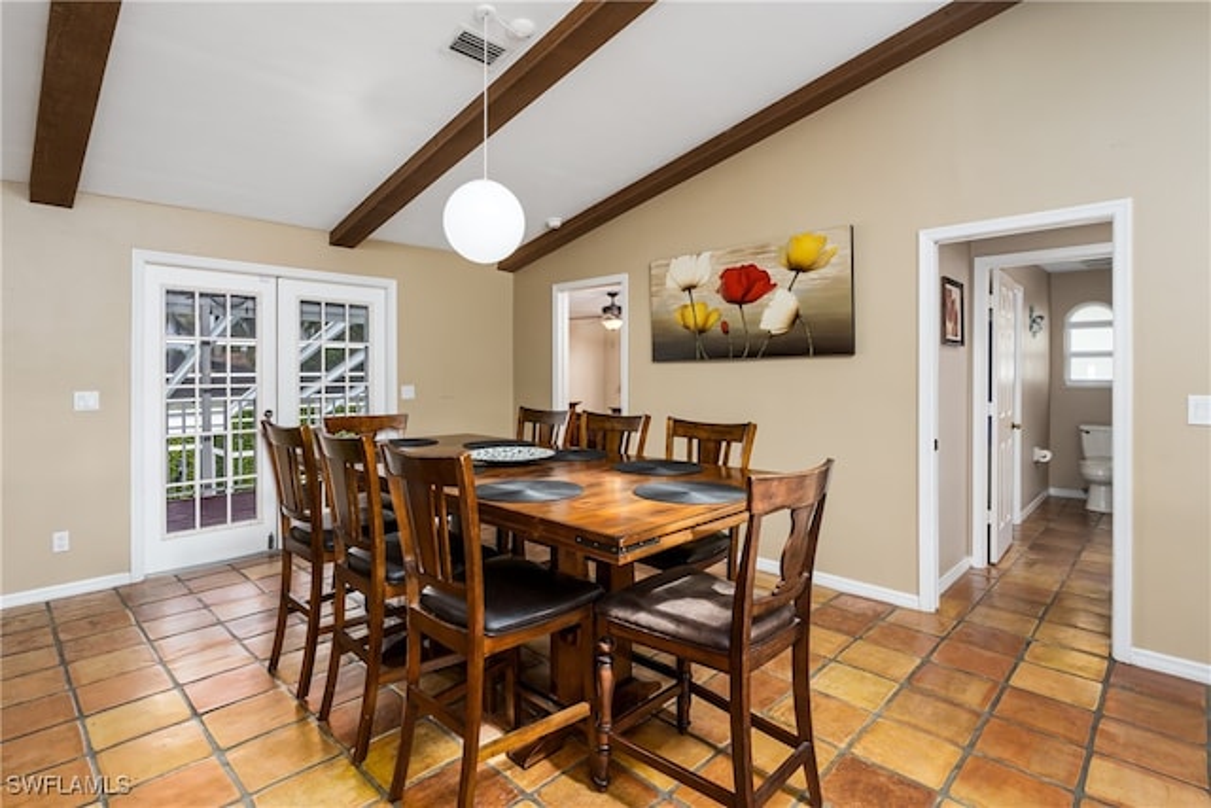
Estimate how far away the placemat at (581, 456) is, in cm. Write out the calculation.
Edges: (554, 456), (605, 456)
Actual size ~ 24.3 cm
Size in the image = 605 - 554 = 51 px
Focal length ~ 610 px
Distance = focal length * actual size / size in the image = 610 * 24.3 / 51 = 290.6 cm
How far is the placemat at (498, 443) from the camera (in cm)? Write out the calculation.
Edges: (463, 446), (533, 443)
Actual size ~ 38.0 cm
Size in the image = sqrt((533 - 463)**2 + (446 - 443)**2) = 70 px
Distance = focal length * actual size / size in the image = 610 * 38.0 / 70 = 331.1 cm
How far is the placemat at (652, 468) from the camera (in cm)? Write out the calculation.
Edges: (613, 468), (700, 467)
Actual size ~ 35.6 cm
Size in the image = sqrt((700 - 613)**2 + (468 - 467)**2) = 87 px
Distance = focal length * actual size / size in the image = 610 * 35.6 / 87 = 249.6 cm
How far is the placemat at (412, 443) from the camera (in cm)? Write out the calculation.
Edges: (387, 442), (438, 442)
Actual size ~ 26.3 cm
Size in the image = 438 - 387 = 51 px
Distance = focal length * actual size / size in the image = 610 * 26.3 / 51 = 314.6 cm
